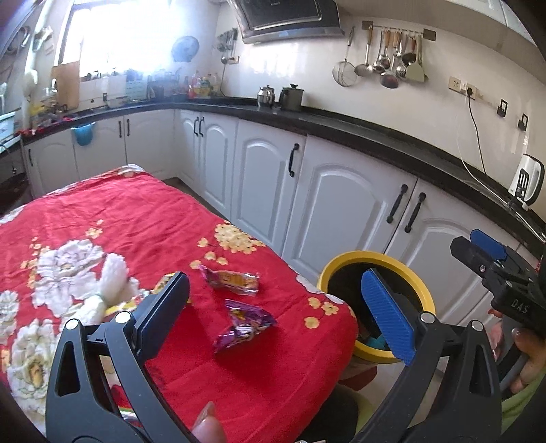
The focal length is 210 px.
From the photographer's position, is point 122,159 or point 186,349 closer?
point 186,349

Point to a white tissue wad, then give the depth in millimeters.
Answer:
(109, 290), 192 millimeters

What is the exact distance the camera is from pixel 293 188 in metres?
0.800

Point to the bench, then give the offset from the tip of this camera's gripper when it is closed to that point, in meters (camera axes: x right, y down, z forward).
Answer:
[143, 218], offset (-0.252, -0.032, 0.226)

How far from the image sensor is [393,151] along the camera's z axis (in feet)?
1.552

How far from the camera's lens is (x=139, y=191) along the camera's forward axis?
0.434 m

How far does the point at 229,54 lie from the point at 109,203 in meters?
1.899

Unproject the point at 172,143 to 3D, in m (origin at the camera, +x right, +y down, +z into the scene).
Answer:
(-0.804, -0.590, 1.480)

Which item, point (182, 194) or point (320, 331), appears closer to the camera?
point (320, 331)

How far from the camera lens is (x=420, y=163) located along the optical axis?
428 millimetres

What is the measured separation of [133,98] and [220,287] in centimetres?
204.9

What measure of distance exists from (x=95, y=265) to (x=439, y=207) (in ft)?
2.502

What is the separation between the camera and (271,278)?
287mm

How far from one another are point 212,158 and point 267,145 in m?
0.475

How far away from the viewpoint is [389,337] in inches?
2.84

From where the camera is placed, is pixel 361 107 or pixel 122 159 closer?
pixel 361 107

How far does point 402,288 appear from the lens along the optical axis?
0.417m

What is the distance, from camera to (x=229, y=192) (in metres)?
1.135

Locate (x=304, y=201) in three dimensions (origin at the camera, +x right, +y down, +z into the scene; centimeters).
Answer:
(11.8, -5.8, 78.3)
